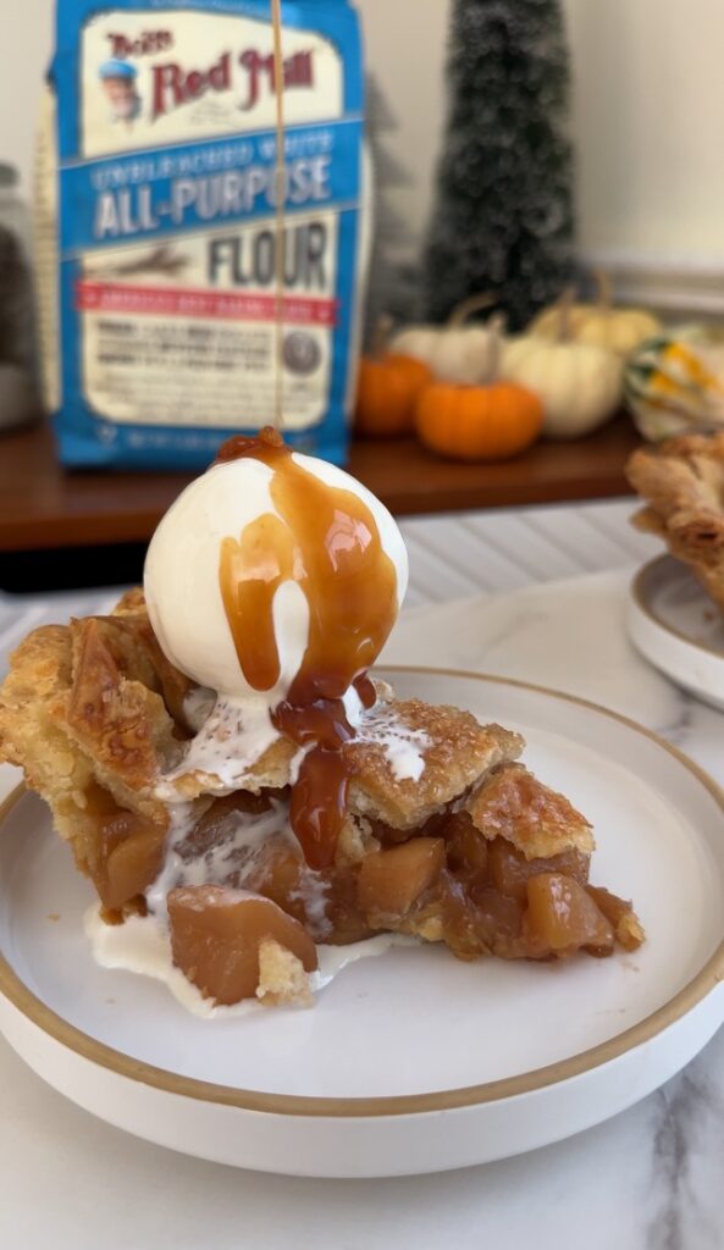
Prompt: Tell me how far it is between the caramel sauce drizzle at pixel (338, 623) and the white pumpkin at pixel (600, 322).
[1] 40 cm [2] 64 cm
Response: [2] 64 cm

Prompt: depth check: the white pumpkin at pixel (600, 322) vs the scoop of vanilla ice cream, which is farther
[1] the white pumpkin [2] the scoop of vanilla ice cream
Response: [1] the white pumpkin

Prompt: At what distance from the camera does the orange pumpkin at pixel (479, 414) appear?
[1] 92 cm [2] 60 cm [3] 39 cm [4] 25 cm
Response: [1] 92 cm

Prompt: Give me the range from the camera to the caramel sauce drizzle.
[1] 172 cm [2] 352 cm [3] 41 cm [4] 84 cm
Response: [3] 41 cm

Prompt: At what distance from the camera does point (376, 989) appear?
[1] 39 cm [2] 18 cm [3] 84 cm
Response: [1] 39 cm

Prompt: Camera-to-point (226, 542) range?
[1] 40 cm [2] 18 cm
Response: [1] 40 cm

